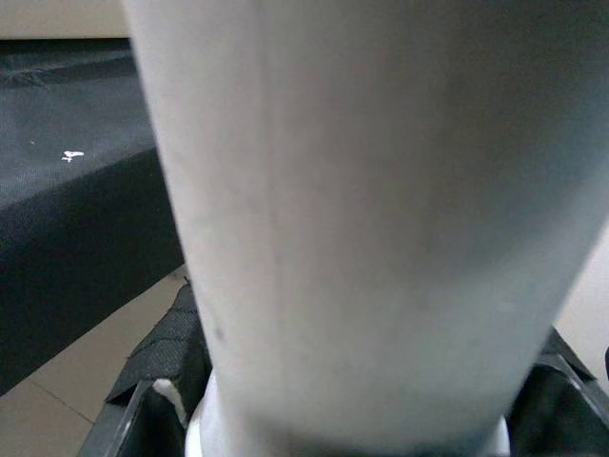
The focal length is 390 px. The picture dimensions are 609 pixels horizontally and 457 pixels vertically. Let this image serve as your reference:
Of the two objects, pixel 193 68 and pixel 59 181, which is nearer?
pixel 193 68

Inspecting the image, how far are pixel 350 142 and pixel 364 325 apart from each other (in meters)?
0.023

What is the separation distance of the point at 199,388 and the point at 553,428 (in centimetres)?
6.1

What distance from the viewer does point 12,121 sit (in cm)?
17.0

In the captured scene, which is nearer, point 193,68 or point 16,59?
point 193,68

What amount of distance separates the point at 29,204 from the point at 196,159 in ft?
0.476

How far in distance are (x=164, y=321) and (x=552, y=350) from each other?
69 mm

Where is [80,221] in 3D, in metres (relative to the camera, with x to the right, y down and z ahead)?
(-0.096, -0.004, 0.161)

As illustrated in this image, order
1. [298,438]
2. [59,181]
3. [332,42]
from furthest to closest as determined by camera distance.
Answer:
[59,181]
[298,438]
[332,42]

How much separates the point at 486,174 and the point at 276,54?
0.94 inches

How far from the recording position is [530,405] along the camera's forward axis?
6.6 centimetres

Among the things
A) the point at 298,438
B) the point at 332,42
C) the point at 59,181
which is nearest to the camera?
the point at 332,42

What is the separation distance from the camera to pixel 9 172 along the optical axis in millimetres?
155

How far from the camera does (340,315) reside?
0.153ft

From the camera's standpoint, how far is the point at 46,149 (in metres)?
0.169

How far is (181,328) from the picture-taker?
6.9 centimetres

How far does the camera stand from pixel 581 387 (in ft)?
0.197

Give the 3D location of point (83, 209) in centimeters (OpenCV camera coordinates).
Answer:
(-9.6, -0.9, 16.2)

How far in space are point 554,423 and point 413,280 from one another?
43 millimetres

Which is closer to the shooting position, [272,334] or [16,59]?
[272,334]

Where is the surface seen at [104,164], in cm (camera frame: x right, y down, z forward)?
(-9.5, -3.1, 17.8)

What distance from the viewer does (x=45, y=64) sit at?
0.198 meters

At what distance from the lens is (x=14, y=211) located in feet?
0.481
